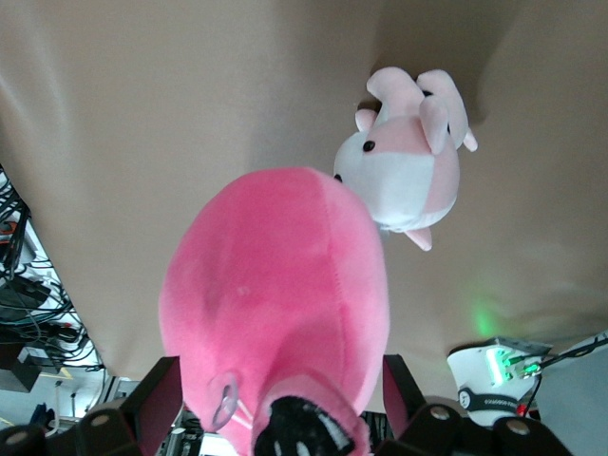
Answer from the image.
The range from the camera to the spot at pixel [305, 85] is 41.0 centimetres.
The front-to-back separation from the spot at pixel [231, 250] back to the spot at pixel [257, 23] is 18.8 centimetres.
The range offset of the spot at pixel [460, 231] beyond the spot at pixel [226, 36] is 20.3 centimetres.
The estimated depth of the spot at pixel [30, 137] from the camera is 49.0 centimetres.
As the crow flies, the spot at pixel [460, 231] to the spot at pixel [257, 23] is 41.7 centimetres.
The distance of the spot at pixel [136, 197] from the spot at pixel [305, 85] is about 32.4 centimetres.
